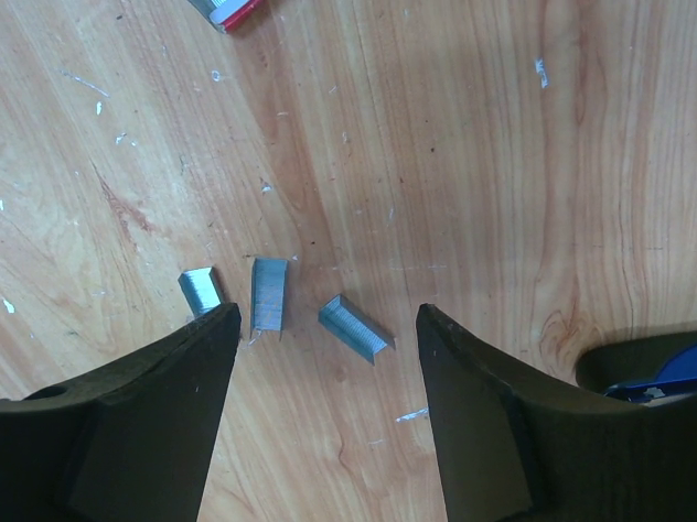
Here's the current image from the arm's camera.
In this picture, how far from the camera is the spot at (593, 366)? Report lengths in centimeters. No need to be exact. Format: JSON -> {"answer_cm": 19}
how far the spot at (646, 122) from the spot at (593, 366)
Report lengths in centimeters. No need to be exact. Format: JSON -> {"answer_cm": 10}
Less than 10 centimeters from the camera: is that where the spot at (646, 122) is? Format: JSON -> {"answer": false}
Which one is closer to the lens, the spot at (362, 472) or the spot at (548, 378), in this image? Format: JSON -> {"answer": "spot at (548, 378)"}
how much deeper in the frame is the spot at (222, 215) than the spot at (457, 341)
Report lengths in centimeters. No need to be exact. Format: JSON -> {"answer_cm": 5}
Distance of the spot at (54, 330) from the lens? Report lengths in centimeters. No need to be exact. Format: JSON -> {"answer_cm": 18}
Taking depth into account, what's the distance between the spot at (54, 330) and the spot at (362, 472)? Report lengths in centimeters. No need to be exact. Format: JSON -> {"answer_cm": 17}
